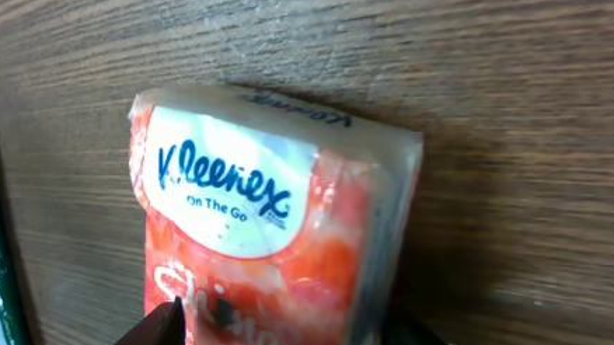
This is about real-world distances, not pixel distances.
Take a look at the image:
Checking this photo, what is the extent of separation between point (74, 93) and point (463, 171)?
4.68 inches

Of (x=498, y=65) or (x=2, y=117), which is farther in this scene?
(x=2, y=117)

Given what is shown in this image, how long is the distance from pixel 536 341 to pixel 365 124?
0.05m

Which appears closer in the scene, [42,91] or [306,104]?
[306,104]

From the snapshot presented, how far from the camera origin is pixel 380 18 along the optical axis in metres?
0.09

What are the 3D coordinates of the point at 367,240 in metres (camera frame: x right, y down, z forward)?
(0.010, 0.011, 0.074)

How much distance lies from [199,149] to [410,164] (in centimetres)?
3.8

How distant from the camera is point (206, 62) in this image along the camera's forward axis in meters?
0.11

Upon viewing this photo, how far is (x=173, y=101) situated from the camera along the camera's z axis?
8.8 centimetres

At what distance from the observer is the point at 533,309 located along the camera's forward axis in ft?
0.29

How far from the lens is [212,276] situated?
90mm

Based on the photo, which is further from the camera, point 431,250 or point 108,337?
point 108,337

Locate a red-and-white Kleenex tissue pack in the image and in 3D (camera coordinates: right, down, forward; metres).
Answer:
(258,255), at (-0.009, 0.015, 0.083)

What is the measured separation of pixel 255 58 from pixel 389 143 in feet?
0.13

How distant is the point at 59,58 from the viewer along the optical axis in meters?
0.14

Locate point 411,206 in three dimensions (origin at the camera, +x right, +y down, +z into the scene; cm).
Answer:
(2.1, 0.7, 9.3)

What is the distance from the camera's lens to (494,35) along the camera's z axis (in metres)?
0.08

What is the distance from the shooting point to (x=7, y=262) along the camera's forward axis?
195 mm
